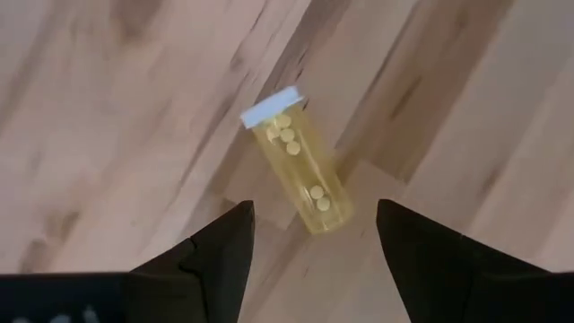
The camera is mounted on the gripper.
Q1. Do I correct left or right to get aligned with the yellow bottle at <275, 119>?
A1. left

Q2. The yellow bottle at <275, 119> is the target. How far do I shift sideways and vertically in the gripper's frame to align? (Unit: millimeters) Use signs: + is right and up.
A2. (-19, 26)

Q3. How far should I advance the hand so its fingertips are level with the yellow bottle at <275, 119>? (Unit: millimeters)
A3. 38

